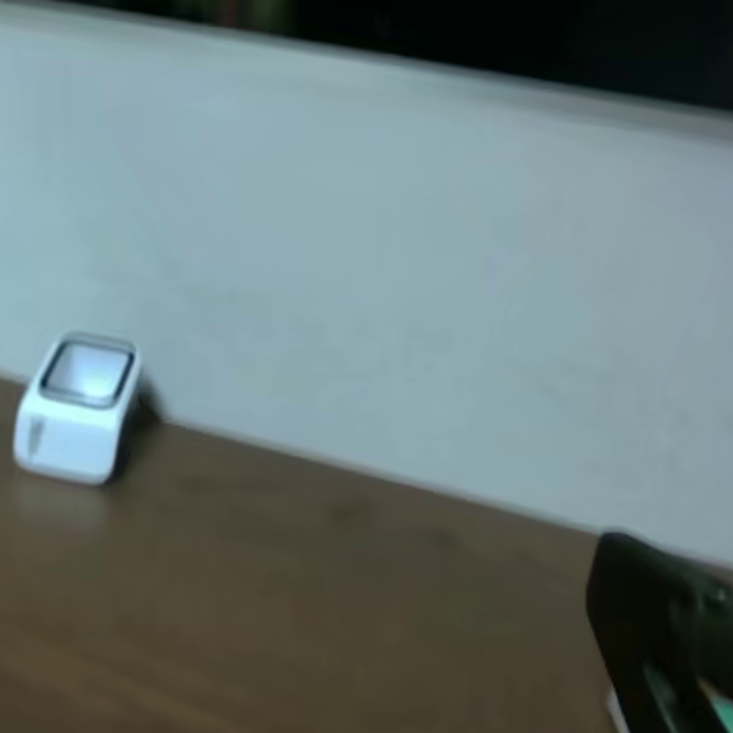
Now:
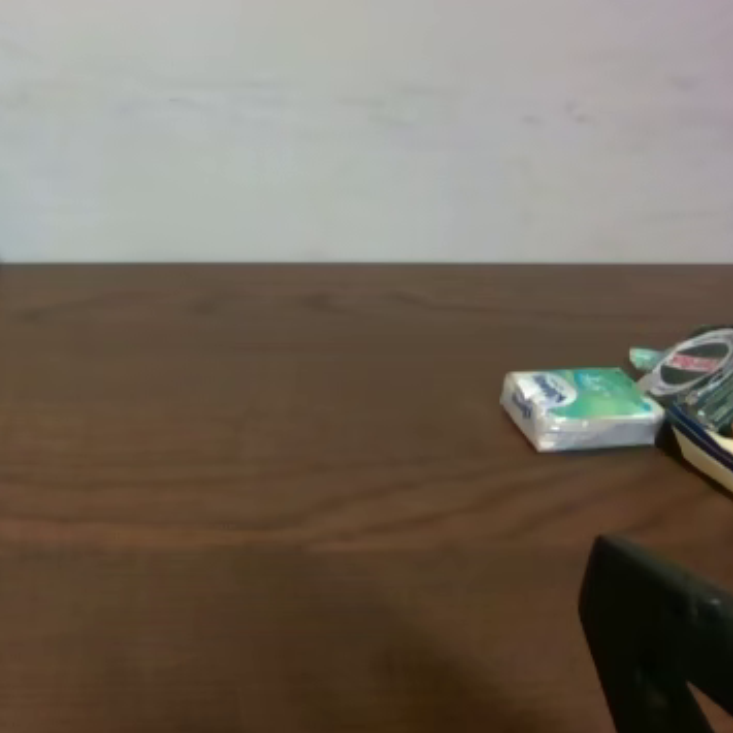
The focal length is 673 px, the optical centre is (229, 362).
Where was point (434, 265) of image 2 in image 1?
[563, 527]
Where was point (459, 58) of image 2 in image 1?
[623, 354]
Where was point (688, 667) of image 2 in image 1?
on the gripper
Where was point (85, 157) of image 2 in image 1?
[267, 356]
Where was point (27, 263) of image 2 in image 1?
[192, 429]
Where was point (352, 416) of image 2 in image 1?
[457, 675]
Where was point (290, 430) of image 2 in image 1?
[397, 673]
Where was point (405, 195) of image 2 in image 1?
[547, 456]
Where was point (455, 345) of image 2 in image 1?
[569, 626]
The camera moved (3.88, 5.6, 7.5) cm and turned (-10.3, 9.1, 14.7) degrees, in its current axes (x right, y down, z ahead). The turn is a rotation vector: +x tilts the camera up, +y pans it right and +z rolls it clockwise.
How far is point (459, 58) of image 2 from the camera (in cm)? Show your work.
In image 1: (623, 354)
Lens distortion: small
Corrected for the turn = (623, 354) rotated by (10.3, -9.1, -14.7) degrees = (472, 155)
Parallax in y = 155 - 58 = 97 px
Pixels from centre = 155 - 362 = -207 px
Depth = (focal length * move down - pixels from centre * move ahead) / parallax = (673 * 5.6 - (-207) * 7.5) / 97 = (3768.8 - (-1552.5)) / 97 = 5321.3 / 97 = 54.9 cm
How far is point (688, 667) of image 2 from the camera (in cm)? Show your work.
In image 1: it moves with the camera, so can't triangulate
Estimated depth: about 7.3 cm
